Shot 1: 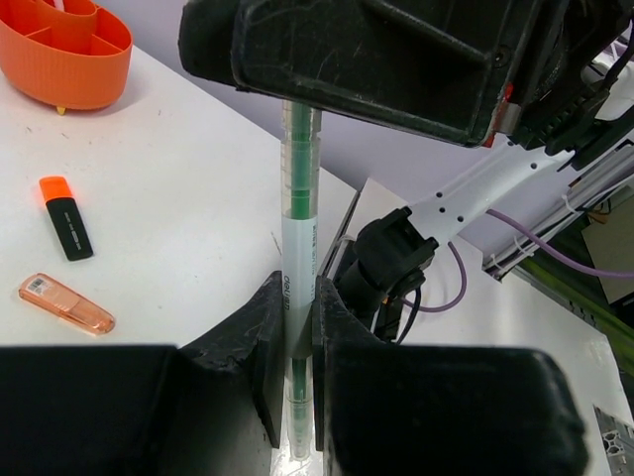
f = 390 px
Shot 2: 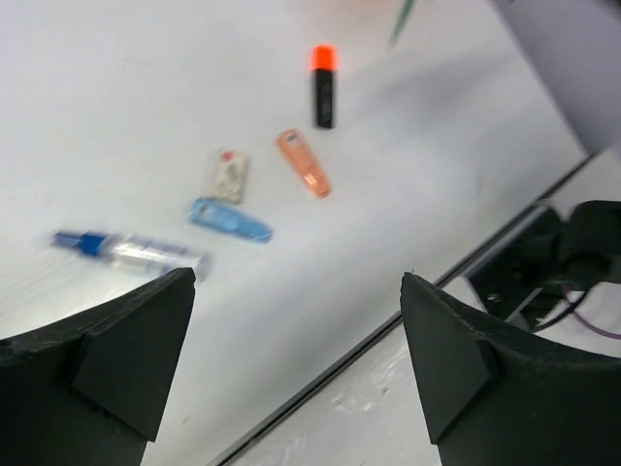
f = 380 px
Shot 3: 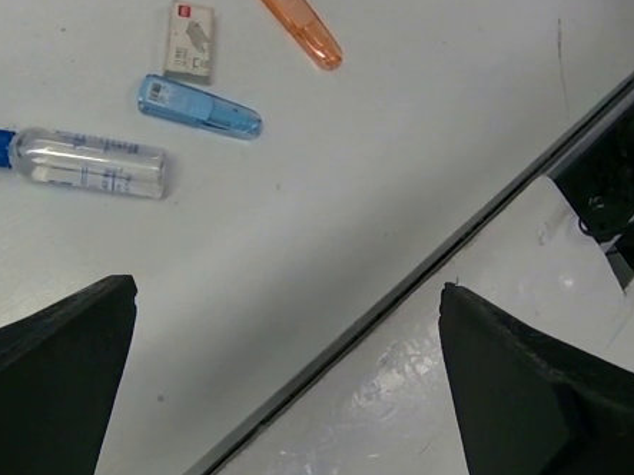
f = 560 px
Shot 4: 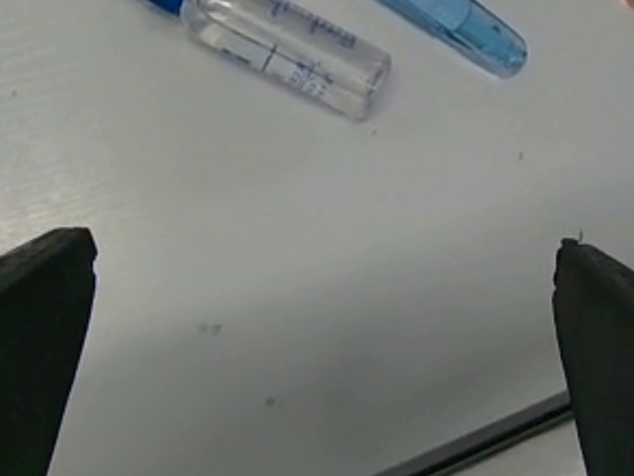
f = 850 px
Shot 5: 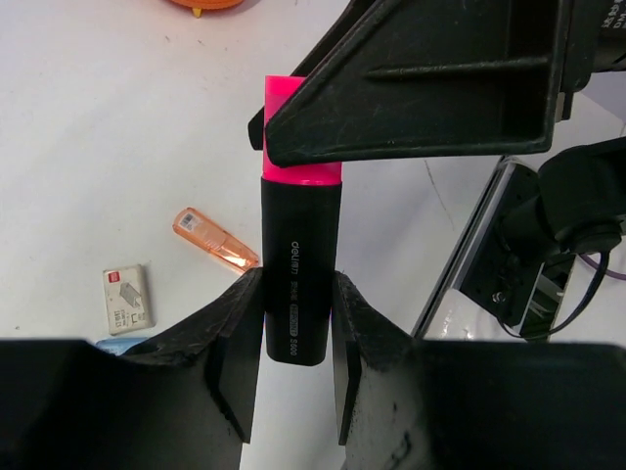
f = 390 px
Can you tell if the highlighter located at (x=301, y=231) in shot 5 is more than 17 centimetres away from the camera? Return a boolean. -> false
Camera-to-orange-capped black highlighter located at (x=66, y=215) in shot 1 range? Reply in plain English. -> 40.4 centimetres from the camera.
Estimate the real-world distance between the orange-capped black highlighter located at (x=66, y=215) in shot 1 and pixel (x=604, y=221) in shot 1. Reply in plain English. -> Somewhere around 419.3 centimetres.
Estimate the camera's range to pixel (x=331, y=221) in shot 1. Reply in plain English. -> Approximately 62.7 centimetres.
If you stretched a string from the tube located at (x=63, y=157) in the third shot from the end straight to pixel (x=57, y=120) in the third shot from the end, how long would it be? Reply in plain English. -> They're about 4.0 centimetres apart.
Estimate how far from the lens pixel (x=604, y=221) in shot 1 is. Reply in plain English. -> Around 347.4 centimetres.
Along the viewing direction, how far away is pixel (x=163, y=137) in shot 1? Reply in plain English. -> Roughly 56.7 centimetres from the viewpoint.
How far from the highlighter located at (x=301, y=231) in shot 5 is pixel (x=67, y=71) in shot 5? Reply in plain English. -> Estimated: 39.4 centimetres.
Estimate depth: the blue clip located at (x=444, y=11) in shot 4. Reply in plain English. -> Around 38.0 centimetres.
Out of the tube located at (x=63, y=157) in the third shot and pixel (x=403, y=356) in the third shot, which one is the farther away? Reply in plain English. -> Probably pixel (x=403, y=356) in the third shot.
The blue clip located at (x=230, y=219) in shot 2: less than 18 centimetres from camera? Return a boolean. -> false
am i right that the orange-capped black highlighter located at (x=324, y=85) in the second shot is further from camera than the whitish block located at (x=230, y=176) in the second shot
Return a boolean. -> true
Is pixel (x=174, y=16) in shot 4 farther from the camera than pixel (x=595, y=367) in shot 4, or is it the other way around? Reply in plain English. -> Pixel (x=174, y=16) in shot 4 is further away.
